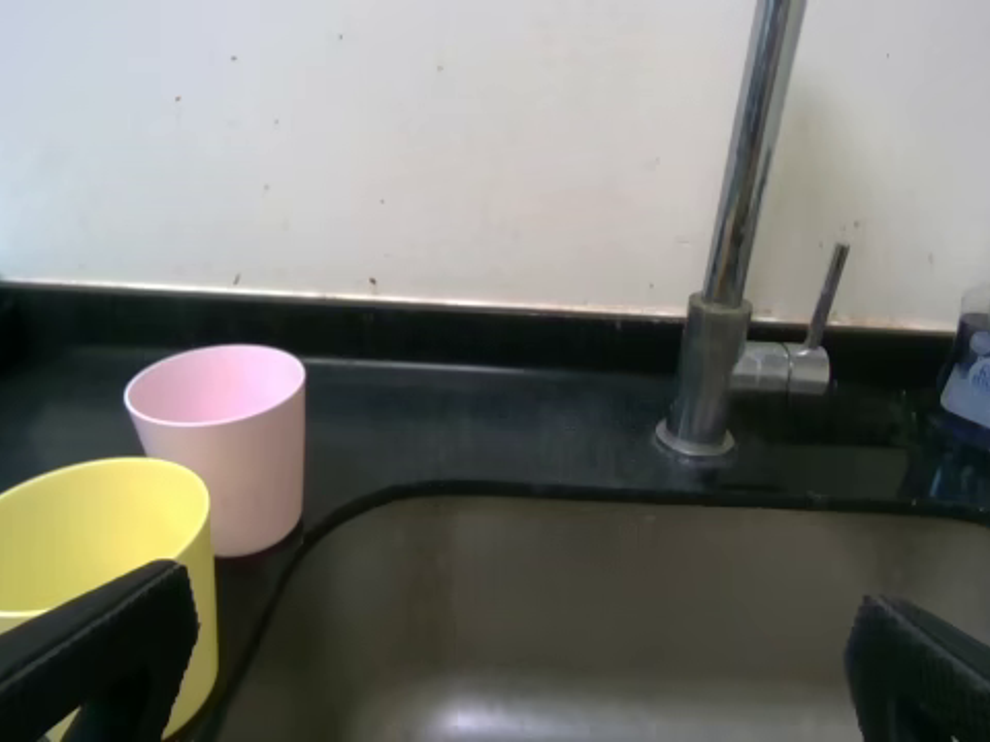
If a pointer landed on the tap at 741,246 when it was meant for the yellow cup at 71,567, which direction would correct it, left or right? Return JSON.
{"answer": "left"}

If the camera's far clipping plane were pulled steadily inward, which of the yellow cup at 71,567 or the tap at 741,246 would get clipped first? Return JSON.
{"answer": "the tap"}

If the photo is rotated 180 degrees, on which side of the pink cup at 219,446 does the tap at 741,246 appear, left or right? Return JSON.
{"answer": "left"}

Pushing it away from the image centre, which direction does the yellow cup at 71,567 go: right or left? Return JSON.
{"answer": "left"}

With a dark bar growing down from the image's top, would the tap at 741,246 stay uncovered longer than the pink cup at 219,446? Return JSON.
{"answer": "no"}

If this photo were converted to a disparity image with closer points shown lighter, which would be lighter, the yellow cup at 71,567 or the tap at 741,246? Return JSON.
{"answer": "the yellow cup"}

